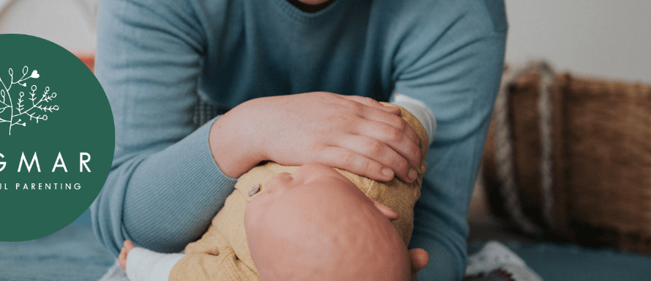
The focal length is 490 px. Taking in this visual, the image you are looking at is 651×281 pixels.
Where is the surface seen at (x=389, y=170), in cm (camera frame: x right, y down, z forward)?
(7, 3, 54)

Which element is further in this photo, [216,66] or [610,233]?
[610,233]

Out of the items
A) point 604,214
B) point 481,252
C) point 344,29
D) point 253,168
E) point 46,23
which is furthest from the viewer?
point 46,23

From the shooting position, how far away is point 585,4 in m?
2.14

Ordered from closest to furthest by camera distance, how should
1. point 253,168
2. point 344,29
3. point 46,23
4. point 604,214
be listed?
point 253,168, point 344,29, point 604,214, point 46,23

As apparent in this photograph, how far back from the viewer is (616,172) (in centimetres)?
127

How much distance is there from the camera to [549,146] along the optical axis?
4.18ft

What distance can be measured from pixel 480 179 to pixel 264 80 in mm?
1235

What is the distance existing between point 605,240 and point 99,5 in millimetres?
1327

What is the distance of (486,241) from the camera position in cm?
137

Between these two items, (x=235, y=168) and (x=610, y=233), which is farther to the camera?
(x=610, y=233)

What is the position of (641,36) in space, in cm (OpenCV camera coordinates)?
(137, -45, 216)

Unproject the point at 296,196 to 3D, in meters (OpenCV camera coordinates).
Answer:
(-0.03, 0.05, 0.45)

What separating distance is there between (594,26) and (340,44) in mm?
1787

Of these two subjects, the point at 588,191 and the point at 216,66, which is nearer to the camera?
the point at 216,66

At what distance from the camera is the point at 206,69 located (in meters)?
0.85

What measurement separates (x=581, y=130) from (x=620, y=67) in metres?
1.15

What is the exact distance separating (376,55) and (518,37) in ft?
5.14

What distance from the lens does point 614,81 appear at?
123 cm

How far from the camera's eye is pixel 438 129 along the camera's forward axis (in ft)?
2.56

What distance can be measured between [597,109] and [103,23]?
114cm

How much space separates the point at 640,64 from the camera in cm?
219

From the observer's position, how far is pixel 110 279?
0.70 metres
